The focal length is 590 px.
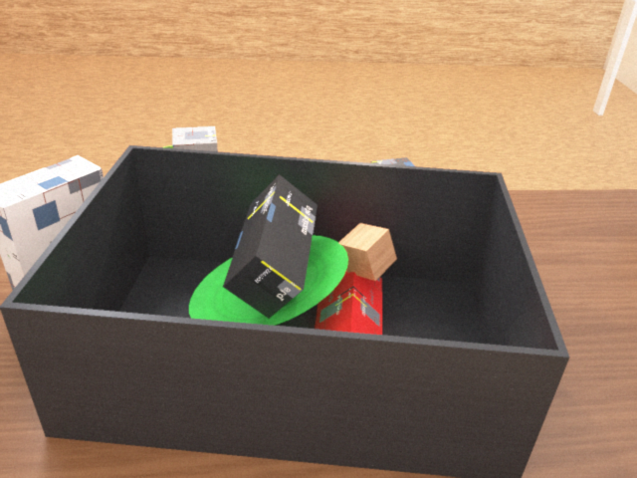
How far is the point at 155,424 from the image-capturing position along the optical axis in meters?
0.72

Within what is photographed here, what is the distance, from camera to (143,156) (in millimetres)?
954

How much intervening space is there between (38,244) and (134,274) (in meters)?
0.17

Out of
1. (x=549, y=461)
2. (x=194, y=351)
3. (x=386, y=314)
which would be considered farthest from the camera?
(x=386, y=314)

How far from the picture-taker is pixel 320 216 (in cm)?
99.1

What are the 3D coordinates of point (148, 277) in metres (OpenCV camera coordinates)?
(-0.295, 0.067, 1.019)

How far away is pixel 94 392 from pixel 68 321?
11.3 cm

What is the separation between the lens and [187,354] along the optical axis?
2.106 feet

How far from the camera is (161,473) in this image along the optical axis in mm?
716

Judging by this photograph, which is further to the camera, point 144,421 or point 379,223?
point 379,223

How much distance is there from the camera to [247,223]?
0.84 metres

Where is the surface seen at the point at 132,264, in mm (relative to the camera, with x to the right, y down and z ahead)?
(-313, 43, 988)

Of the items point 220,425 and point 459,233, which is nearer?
point 220,425

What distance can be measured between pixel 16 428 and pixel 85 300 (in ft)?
0.60

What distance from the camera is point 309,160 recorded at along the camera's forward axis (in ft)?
3.06

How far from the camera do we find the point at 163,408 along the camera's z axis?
2.291ft

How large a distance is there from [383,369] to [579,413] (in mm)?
364
